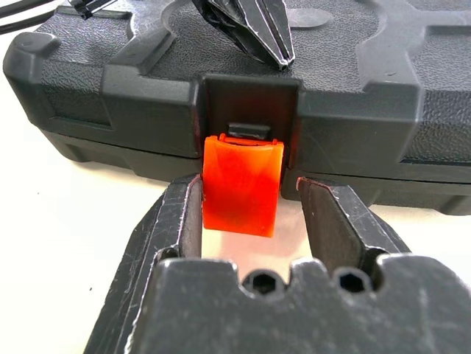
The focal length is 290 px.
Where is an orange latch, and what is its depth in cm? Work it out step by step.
Pixel: (241, 167)
Edge pixels: (234, 231), (245, 139)
Apparent span = sqrt((245 - 234)^2 + (231 - 139)^2) = 93 px
Actual span: about 3.7 cm
Distance from the camera = focal length * actual span / apparent span = 290 * 3.7 / 93 = 11.5 cm
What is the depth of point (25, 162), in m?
0.173
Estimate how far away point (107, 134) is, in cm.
12.6
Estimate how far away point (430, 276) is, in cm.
5.2
